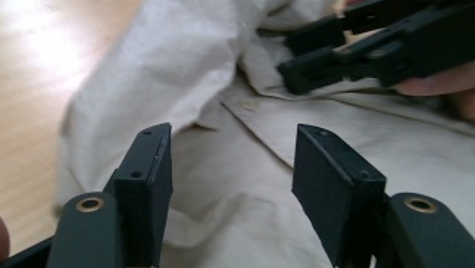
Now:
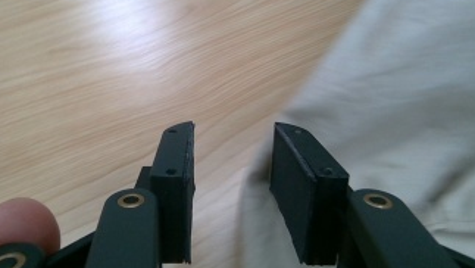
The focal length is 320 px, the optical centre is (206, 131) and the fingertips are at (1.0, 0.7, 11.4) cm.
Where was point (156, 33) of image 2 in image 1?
[80, 59]
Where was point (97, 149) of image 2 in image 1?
[31, 156]
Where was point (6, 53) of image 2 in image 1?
out of view
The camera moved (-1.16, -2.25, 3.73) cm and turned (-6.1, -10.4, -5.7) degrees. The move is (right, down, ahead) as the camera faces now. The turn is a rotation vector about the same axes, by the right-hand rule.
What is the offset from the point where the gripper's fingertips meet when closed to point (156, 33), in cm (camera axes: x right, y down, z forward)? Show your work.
In image 1: (80, 59)
Lens distortion: small
Without the rotation = (80, 59) rotated by (6.1, 10.4, 5.7) degrees = (150, 18)
Disparity in y = 18 − 33 = -15 px
Pixels from centre = 18 − 131 = -113 px
Depth = (focal length × move down − pixels from centre × move ahead) / disparity = (320 × (-2.25) − (-113) × 3.73) / (-15) = (-720 − (-421.49)) / (-15) = -298.51 / (-15) = 19.9 cm
Right of the camera = (x − centre x) × depth / focal length = (156 − 206) × 19.9 / 320 = -3.1 cm
Down from the camera = (y − centre y) × depth / focal length = (33 − 131) × 19.9 / 320 = -6.1 cm
From the fingertips = (right, down, depth) − fingertips = (-3.1, -6.1, 19.9) − (1.0, 0.7, 11.4) = (-4.1, -6.8, 8.5) cm
Would closing now pinch that exact spot? no
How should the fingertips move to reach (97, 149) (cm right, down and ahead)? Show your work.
In image 1: (31, 156)
Lens distortion: small
Without the rotation = (31, 156) rotated by (6.1, 10.4, 5.7) degrees = (100, 108)
Disparity in y = 108 − 149 = -41 px
Pixels from centre = 108 − 131 = -23 px
Depth = (focal length × move down − pixels from centre × move ahead) / disparity = (320 × (-2.25) − (-23) × 3.73) / (-41) = (-720 − (-85.79)) / (-41) = -634.21 / (-41) = 15.5 cm
Right of the camera = (x − centre x) × depth / focal length = (97 − 206) × 15.5 / 320 = -5.3 cm
Down from the camera = (y − centre y) × depth / focal length = (149 − 131) × 15.5 / 320 = 0.9 cm
From the fingertips = (right, down, depth) − fingertips = (-5.3, 0.9, 15.5) − (1.0, 0.7, 11.4) = (-6.3, 0.2, 4.1) cm
Would closing now pinch that exact spot? no
